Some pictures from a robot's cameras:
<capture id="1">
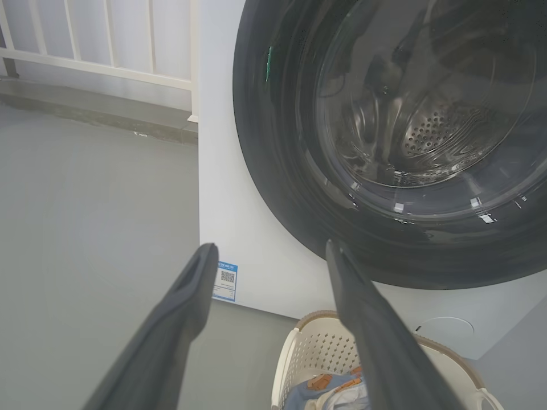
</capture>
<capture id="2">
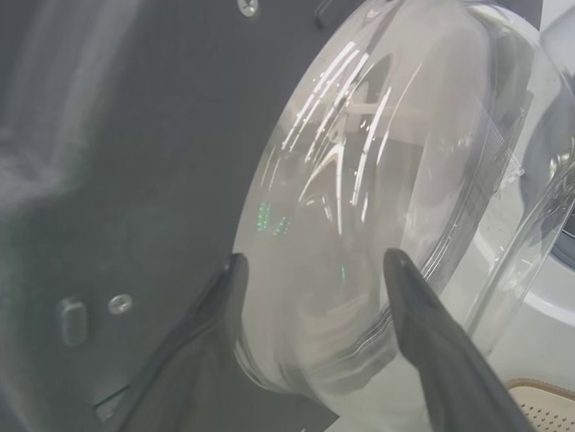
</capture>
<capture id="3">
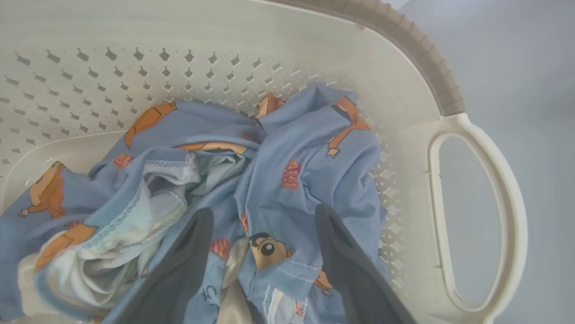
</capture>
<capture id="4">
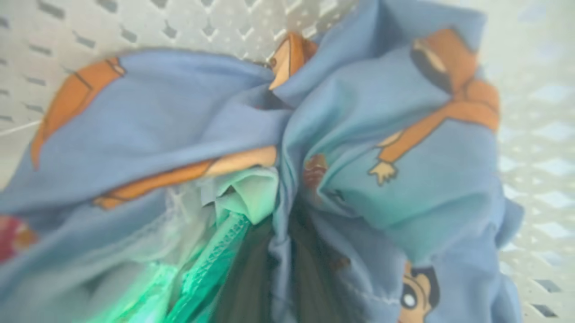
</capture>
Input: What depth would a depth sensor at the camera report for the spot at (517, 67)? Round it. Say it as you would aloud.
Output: Seventeen centimetres
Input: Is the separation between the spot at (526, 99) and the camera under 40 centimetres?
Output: Yes
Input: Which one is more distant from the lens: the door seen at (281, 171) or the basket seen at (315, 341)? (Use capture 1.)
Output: The basket
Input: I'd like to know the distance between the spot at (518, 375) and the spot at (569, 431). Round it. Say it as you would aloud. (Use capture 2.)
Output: Ten centimetres
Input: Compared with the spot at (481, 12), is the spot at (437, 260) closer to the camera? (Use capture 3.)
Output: Yes
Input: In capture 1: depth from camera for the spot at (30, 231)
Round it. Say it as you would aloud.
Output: Sixty-nine centimetres
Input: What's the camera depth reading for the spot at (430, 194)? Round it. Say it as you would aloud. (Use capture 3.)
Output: Seventeen centimetres
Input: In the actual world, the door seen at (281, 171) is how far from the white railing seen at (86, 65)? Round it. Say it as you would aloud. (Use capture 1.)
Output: One hundred thirty-two centimetres
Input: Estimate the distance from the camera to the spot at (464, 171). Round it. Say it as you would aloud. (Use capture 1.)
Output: Thirty-eight centimetres
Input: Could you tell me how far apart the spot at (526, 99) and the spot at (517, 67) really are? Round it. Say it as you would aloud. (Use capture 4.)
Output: Three centimetres
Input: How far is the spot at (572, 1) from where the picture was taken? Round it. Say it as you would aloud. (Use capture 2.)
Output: Thirty centimetres
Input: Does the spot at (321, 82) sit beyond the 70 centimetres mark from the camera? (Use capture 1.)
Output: No
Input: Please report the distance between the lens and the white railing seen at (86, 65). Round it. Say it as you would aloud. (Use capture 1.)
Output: One hundred twenty-one centimetres
